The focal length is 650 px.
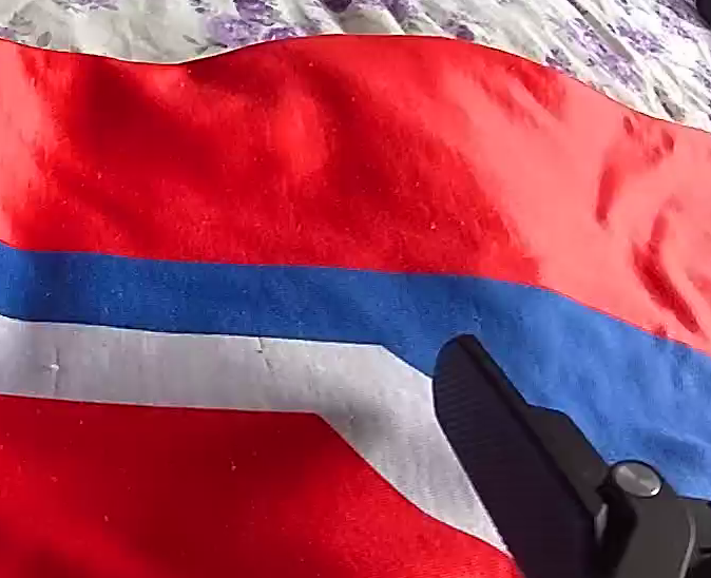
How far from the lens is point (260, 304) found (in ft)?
0.423

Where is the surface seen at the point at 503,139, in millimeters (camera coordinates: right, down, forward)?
(45, -42, 187)

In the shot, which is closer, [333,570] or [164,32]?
[333,570]

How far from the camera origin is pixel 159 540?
0.312ft

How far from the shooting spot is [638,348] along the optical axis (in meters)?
0.173

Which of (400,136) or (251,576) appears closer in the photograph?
(251,576)

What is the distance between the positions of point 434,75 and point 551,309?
0.250 feet

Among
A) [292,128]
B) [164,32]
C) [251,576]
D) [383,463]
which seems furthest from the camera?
[164,32]

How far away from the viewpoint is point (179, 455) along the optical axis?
0.106 meters

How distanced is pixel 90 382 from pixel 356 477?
0.051 m

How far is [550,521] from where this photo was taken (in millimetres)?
85

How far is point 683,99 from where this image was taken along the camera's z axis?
36.6 cm

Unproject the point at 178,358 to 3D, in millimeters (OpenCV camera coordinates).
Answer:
(-32, 13, 117)

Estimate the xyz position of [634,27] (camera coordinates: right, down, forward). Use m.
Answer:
(0.217, -0.173, 0.419)

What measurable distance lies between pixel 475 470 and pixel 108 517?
0.060 meters

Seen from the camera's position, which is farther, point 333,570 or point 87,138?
point 87,138

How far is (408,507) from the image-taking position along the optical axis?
0.378 feet

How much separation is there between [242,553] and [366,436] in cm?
3.3

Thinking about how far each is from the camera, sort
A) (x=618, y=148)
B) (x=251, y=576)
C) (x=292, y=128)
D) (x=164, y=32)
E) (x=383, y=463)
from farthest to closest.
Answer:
(x=618, y=148) > (x=164, y=32) > (x=292, y=128) > (x=383, y=463) > (x=251, y=576)

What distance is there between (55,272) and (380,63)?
0.356ft

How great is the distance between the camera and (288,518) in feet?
0.347

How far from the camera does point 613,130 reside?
0.757 feet

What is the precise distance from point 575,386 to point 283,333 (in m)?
0.076
